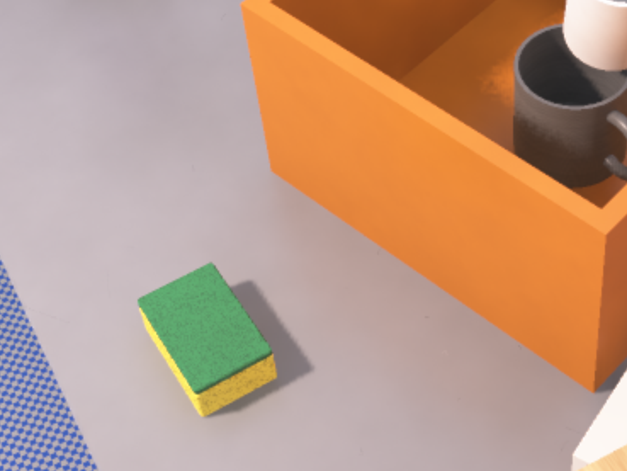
d(the sponge located at (208, 339), the spot at (512, 228)) ... 21.7 cm.
the sponge located at (208, 339) z distance from camera ... 100.4 cm.
the spot at (468, 39) or the spot at (259, 14) in front ... The spot at (259, 14).
the spot at (512, 228) camera distance ... 92.7 cm.
nearer the camera, the spot at (408, 82) or the spot at (235, 391) ... The spot at (235, 391).
